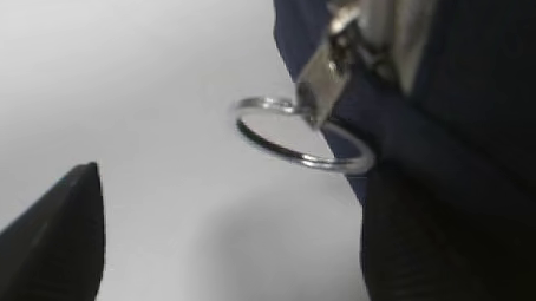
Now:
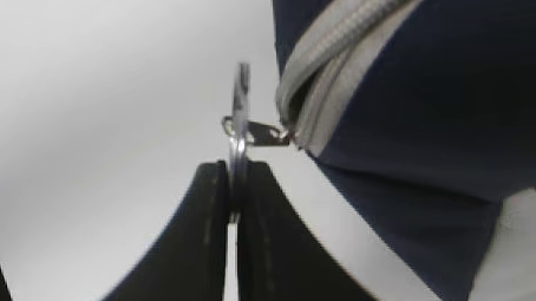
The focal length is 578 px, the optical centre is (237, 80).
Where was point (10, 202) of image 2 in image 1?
out of view
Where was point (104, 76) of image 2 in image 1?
[14, 86]
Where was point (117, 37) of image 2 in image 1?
[42, 36]
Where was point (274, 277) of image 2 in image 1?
on the gripper
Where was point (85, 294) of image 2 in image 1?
out of view
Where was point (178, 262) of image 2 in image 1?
on the gripper
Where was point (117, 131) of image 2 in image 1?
[18, 165]
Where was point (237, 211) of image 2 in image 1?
on the gripper
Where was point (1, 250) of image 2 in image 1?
out of view
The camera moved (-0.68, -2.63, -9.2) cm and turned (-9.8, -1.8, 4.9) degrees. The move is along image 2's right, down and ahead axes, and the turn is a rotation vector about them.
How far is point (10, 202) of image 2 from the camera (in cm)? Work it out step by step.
In image 1: out of view, so can't triangulate
Depth by eye ≈ 30.2 cm
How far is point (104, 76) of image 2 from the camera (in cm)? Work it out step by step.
In image 1: (14, 86)
Lens distortion: small
Corrected for the turn = (14, 86) rotated by (9.8, 1.8, -4.9) degrees = (30, 5)
Parallax in x = 30 - 104 = -74 px
Pixels from centre = 30 - 237 = -207 px
Depth = (focal length · move right - pixels from centre · move ahead) / parallax = (578 · (-0.68) - (-207) · (-9.2)) / (-74) = (-393.04 - 1904.4) / (-74) = -2297.44 / (-74) = 31.0 cm
